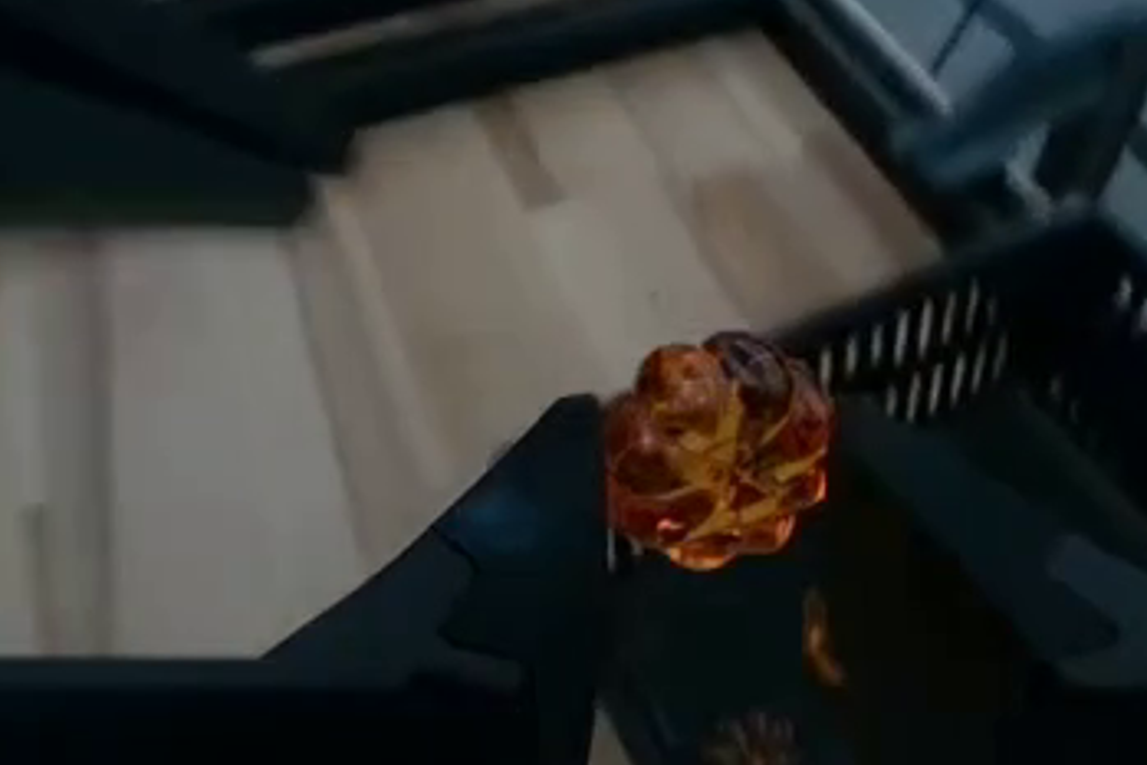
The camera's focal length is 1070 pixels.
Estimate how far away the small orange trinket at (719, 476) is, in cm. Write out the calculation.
Real size ~ 2.2 cm
Edge pixels: (719, 336), (719, 566)
Apparent size = 566 - 336 = 230 px
Depth = focal length * real size / apparent size = 1070 * 2.2 / 230 = 10.2 cm
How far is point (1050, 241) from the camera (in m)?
0.245
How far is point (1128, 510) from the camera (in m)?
0.251
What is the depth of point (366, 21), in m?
0.371
